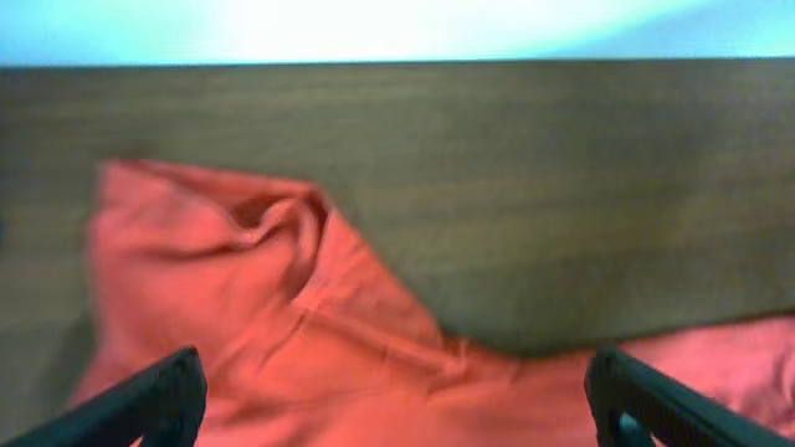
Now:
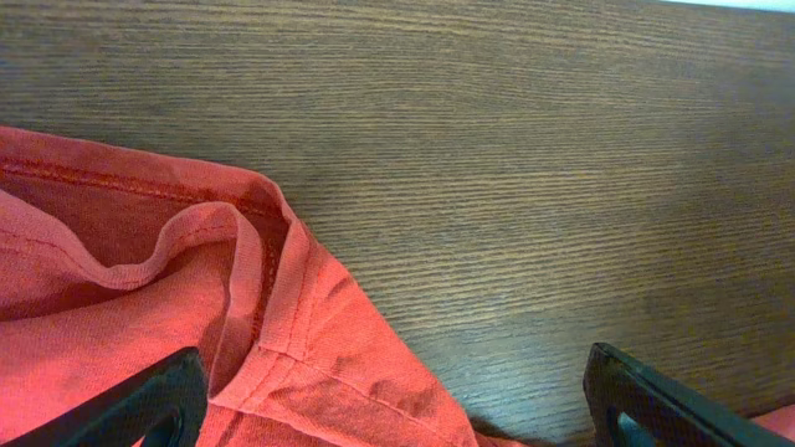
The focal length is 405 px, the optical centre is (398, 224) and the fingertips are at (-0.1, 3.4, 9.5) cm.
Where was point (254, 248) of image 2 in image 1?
[310, 226]
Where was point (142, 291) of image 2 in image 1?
[255, 245]
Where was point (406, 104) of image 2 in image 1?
[395, 140]
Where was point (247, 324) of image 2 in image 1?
[307, 265]
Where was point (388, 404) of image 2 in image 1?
[387, 313]
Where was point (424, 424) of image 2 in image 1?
[408, 324]
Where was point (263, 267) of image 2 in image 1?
[315, 236]
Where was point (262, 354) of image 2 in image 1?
[316, 281]
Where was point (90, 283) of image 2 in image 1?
[230, 240]
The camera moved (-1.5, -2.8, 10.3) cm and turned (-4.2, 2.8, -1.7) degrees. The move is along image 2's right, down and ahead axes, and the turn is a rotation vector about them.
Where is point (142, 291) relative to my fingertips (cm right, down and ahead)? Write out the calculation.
Match in image 1: (255, 245)
Lens distortion: small
With the camera's turn undone = (255, 245) rotated by (4.2, -2.8, 1.7) degrees = (232, 211)
Shift in x = 232 − 142 = 90 px
Pixels from centre = 232 − 398 = -166 px
Depth = (focal length × move right − pixels from centre × move ahead) ÷ shift = (405 × (-1.5) − (-166) × 10.3) ÷ 90 = (-607.5 − (-1709.8)) ÷ 90 = 1102.3 ÷ 90 = 12.2 cm
Right of the camera = (x − centre x) × depth ÷ focal length = (142 − 398) × 12.2 ÷ 405 = -7.7 cm
Down from the camera = (y − centre y) × depth ÷ focal length = (291 − 224) × 12.2 ÷ 405 = 2.0 cm
Offset = (right, down, depth) − fingertips = (-7.7, 2.0, 12.2) − (-0.1, 3.4, 9.5) = (-7.6, -1.4, 2.7) cm
Would the fingertips close on that exact spot? no
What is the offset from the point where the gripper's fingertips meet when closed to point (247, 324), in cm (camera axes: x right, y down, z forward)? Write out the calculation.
Match in image 1: (307, 265)
Lens distortion: small
With the camera's turn undone = (307, 265) rotated by (4.2, -2.8, 1.7) degrees = (286, 232)
Shift in y = 232 − 324 = -92 px
Pixels from centre = 232 − 224 = 8 px
Depth = (focal length × move down − pixels from centre × move ahead) ÷ shift = (405 × (-2.8) − 8 × 10.3) ÷ (-92) = (-1134 − 82.4) ÷ (-92) = -1216.4 ÷ (-92) = 13.2 cm
Right of the camera = (x − centre x) × depth ÷ focal length = (247 − 398) × 13.2 ÷ 405 = -4.9 cm
Down from the camera = (y − centre y) × depth ÷ focal length = (324 − 224) × 13.2 ÷ 405 = 3.3 cm
Offset = (right, down, depth) − fingertips = (-4.9, 3.3, 13.2) − (-0.1, 3.4, 9.5) = (-4.8, -0.1, 3.7) cm
Would the fingertips close on that exact spot? no
